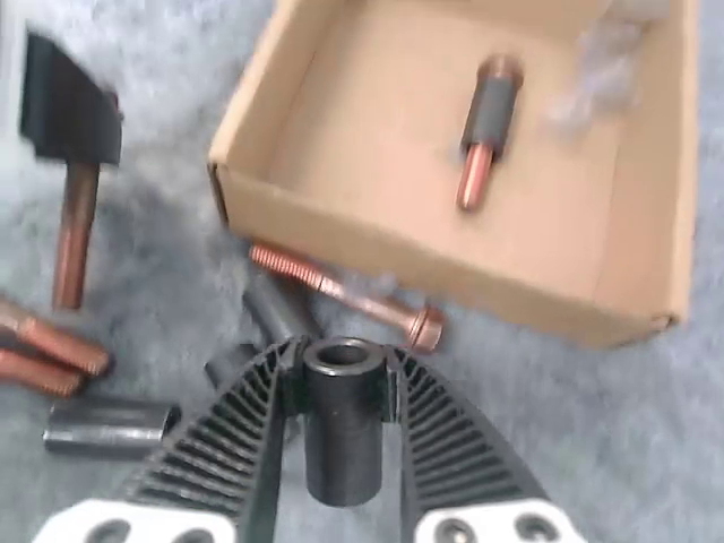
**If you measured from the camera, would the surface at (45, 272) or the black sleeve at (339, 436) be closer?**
The black sleeve at (339, 436)

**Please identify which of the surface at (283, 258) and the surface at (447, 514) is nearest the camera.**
The surface at (447, 514)

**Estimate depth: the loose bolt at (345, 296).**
About 18.1cm

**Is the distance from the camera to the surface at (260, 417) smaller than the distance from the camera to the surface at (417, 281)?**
Yes

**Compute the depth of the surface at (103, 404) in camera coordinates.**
About 15.2cm

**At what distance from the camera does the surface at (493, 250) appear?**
About 20.7cm

